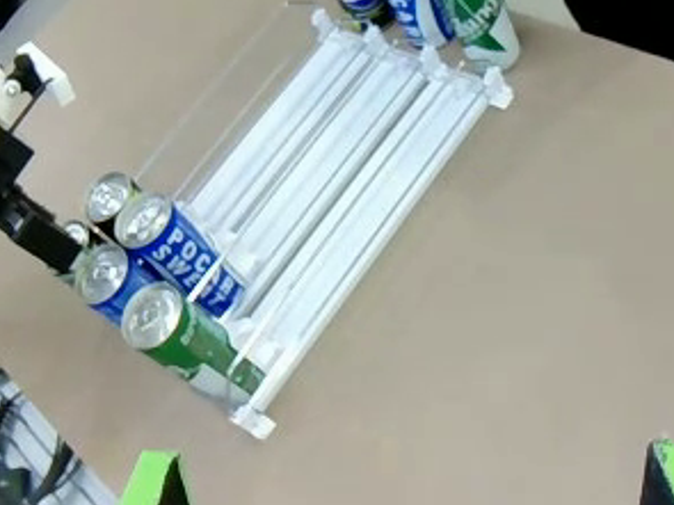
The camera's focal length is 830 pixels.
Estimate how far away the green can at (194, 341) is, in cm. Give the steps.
Actual size: about 4.6 cm
Endpoints: (172, 368), (212, 321)
Apparent size = sqrt((212 - 172)^2 + (368 - 321)^2) = 62 px
Distance from the camera = focal length * actual size / apparent size = 830 * 4.6 / 62 = 61.6 cm
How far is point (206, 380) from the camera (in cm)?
61.4
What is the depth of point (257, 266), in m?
0.734
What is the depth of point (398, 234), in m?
0.714
